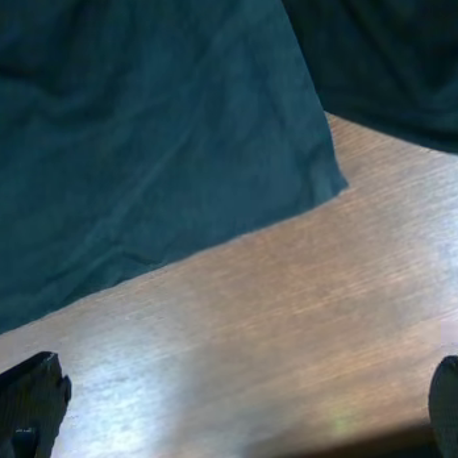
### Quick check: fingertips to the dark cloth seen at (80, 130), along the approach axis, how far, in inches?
Roughly 8.0 inches ahead of the tips.

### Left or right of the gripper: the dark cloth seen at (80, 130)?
Left.

